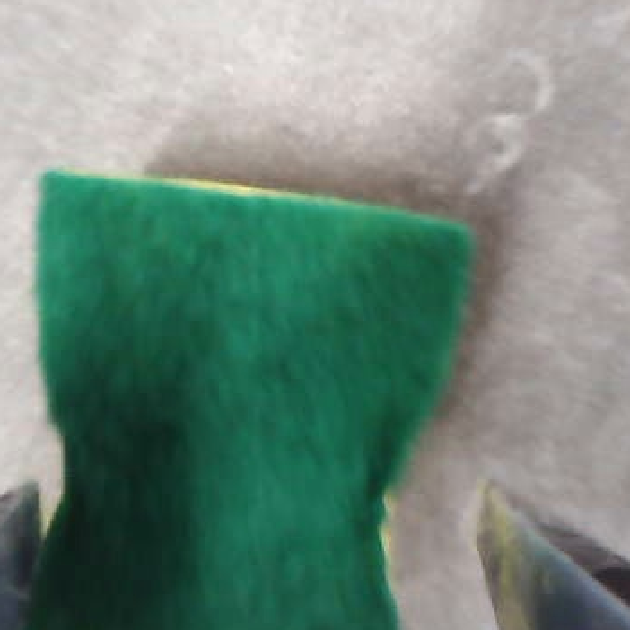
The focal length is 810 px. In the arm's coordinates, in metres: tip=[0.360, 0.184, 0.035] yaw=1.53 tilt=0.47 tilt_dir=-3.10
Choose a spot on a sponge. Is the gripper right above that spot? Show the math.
Sponge: at (239, 440)
Where the gripper would land: (261, 503)
Gap right in the picture ~ -0.002 m
Gap up in the picture ~ 0.010 m
Picture right, in the arm's axes = (cos(yaw), sin(yaw)) = (cos(1.53), sin(1.53)) = (0.041, 0.999)
Picture up, in the arm's axes = (-sin(yaw), cos(yaw)) = (-0.999, 0.041)
Move = gap right * picture right + gap up * picture up = -0.002 * (0.041, 0.999) + 0.010 * (-0.999, 0.041) = (-0.010, -0.002) m
Target = tip + move = (0.360, 0.184) + (-0.010, -0.002) = (0.350, 0.182) m
Length of the move = sqrt((-0.010)**2 + (-0.002)**2) = 0.010 m
Lined up (within 0.02 m)? 0.010 < 0.02, so yes
